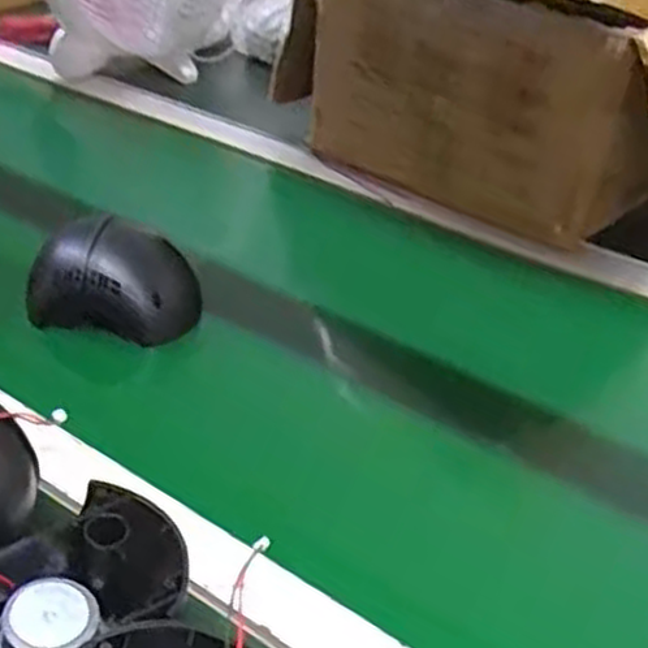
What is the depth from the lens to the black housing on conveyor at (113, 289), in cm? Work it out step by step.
Opposite edges: (25, 288), (201, 288)
Physical size across the view: about 12.6 cm
Apparent size = 201 - 25 = 176 px
Focal length: about 970 px
Depth = focal length * physical size / apparent size = 970 * 12.6 / 176 = 69.4 cm
